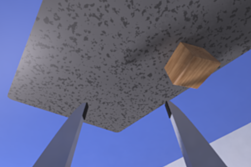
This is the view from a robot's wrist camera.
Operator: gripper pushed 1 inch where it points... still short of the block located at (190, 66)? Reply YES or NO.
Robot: NO
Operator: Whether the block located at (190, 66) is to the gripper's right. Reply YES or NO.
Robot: YES
